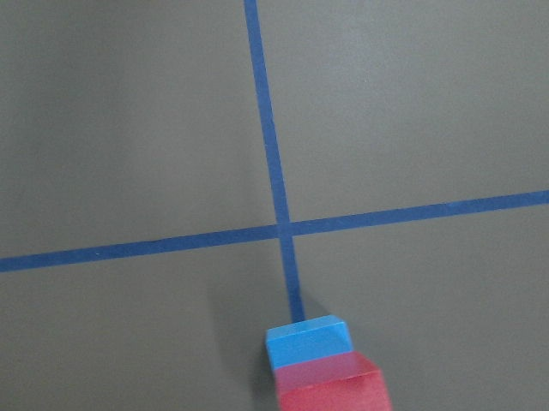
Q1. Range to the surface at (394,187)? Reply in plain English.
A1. In camera coordinates, the surface at (394,187) has a depth of 29.6 cm.

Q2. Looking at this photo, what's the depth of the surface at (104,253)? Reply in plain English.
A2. From where the picture was taken, the surface at (104,253) is about 28.8 cm away.

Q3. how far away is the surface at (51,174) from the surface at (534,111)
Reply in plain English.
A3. In the real scene, the surface at (534,111) and the surface at (51,174) are separated by 37.0 cm, point to point.

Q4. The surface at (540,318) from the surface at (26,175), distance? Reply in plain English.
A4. From the surface at (540,318) to the surface at (26,175) it is 38.9 cm.

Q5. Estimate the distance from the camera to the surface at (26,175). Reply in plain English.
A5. The camera is separated from the surface at (26,175) by 29.7 cm.

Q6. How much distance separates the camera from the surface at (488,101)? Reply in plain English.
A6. In camera coordinates, the surface at (488,101) has a depth of 30.6 cm.

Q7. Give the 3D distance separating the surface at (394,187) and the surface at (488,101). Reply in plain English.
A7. The vector from the surface at (394,187) to the surface at (488,101) has a length of 10.1 cm.

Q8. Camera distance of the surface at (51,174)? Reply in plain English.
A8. From the viewpoint of this photo, the surface at (51,174) is 29.7 cm away.

